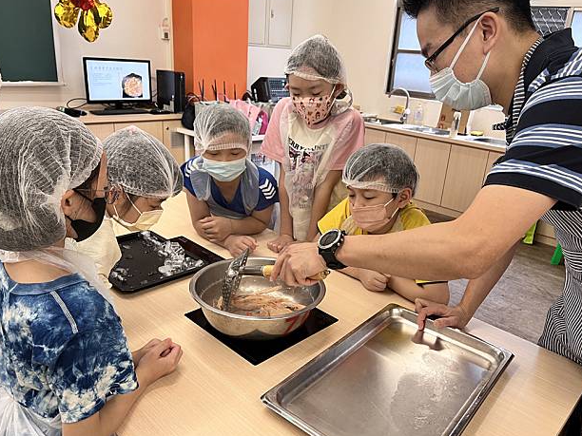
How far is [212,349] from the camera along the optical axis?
102 cm

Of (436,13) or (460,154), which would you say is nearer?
(436,13)

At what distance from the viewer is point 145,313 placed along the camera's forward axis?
45.3 inches

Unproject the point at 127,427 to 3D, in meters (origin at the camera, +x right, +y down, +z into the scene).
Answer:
(-0.30, 0.39, 0.79)

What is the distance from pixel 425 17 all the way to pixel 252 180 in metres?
0.97

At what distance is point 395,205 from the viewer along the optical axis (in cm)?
145

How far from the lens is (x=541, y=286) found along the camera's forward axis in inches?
129

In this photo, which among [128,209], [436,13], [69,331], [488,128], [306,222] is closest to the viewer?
[69,331]

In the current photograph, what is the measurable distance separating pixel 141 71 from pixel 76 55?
59 cm

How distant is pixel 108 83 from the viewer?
13.2 feet

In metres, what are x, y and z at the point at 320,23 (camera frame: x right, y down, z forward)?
(0.39, -2.64, 5.80)

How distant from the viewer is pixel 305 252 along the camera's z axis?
1005mm

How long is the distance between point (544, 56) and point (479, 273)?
0.44 metres

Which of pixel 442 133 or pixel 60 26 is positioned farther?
pixel 442 133

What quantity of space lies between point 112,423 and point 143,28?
4.46 m

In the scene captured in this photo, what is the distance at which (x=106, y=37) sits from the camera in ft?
13.8

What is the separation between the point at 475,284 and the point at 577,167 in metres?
0.57

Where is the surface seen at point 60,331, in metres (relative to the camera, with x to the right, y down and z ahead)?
(-0.39, 0.19, 0.73)

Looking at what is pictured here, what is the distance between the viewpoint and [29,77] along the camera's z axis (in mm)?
3786

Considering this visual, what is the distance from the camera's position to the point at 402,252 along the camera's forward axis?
2.67 feet

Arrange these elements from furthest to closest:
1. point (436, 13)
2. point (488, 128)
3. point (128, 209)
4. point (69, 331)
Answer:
point (488, 128) → point (128, 209) → point (436, 13) → point (69, 331)

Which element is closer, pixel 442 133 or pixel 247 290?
pixel 247 290

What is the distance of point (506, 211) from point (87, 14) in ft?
12.0
